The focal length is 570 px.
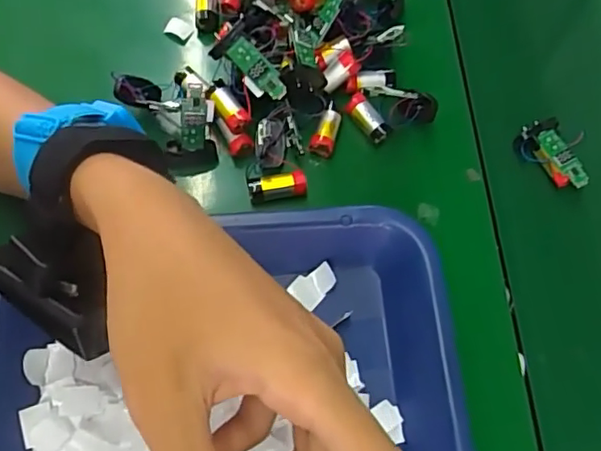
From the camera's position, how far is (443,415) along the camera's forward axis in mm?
329

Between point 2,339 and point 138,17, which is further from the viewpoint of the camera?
point 138,17

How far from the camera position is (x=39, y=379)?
0.309 m

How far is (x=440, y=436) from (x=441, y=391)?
2.5cm

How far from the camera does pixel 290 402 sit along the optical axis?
17.7 centimetres

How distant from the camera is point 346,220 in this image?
33.7 cm

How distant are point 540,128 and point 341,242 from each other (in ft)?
0.539

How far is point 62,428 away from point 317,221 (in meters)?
0.178

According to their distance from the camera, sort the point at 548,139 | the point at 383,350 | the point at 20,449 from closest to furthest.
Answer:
the point at 20,449
the point at 383,350
the point at 548,139

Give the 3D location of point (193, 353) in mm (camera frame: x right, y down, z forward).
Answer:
(-34, 41, 184)

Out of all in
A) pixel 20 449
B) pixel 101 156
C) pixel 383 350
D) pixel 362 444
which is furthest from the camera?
pixel 383 350

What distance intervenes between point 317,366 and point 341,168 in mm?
236

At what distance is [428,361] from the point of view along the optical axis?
1.138ft

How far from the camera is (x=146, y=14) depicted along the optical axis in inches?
16.24

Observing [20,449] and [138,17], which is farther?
[138,17]

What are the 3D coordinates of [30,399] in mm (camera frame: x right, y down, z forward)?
(-144, 93, 305)

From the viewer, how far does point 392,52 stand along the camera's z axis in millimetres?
416

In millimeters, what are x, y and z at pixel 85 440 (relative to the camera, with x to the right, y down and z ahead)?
(-113, 113, 302)

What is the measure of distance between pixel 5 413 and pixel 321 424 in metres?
0.202

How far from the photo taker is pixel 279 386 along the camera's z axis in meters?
0.177

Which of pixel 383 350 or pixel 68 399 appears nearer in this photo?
pixel 68 399

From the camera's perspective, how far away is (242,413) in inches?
9.11

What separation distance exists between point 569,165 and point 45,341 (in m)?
0.344
